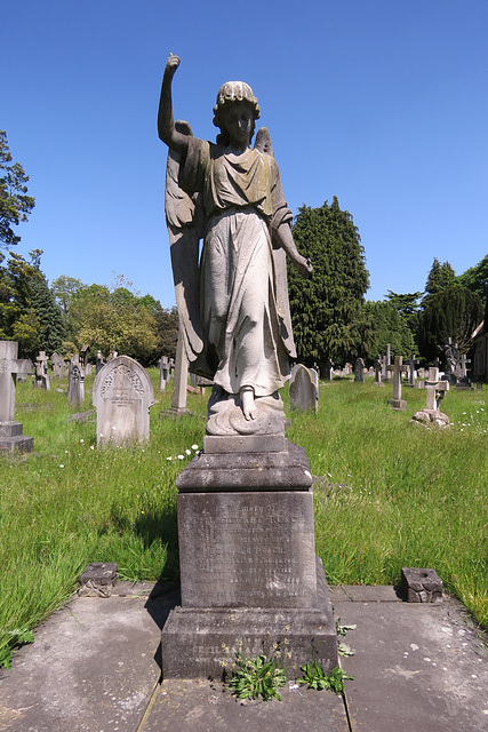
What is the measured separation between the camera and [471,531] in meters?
3.98

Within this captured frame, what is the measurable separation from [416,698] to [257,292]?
2.16m

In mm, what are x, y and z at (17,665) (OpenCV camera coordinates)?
(-1183, 1563, 2557)

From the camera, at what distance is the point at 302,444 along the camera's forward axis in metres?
7.00

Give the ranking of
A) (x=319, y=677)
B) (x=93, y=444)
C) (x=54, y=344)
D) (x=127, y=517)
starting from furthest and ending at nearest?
(x=54, y=344)
(x=93, y=444)
(x=127, y=517)
(x=319, y=677)

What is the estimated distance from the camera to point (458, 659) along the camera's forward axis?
8.36 ft

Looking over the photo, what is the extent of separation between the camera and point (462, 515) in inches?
171

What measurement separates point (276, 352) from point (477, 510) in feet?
9.18

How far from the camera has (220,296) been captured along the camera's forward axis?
292 centimetres

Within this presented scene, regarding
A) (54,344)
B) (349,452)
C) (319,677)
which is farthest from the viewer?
(54,344)

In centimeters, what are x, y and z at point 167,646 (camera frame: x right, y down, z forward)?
(-39, 142, 247)

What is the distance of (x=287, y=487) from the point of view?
2.56 m

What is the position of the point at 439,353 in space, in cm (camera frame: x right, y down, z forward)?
(1448, -89, 3622)

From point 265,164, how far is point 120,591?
2.98 m

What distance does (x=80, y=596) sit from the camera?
3.34 meters

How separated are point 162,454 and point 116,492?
1.71m

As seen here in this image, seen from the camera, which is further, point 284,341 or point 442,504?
point 442,504

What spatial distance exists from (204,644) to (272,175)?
2686 millimetres

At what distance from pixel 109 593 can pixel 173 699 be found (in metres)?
1.20

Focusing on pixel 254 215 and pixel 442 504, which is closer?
pixel 254 215

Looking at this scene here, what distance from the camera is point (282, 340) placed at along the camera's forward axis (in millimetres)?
3117

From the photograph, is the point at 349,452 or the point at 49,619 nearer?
the point at 49,619

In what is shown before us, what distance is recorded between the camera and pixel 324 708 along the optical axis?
2201 millimetres
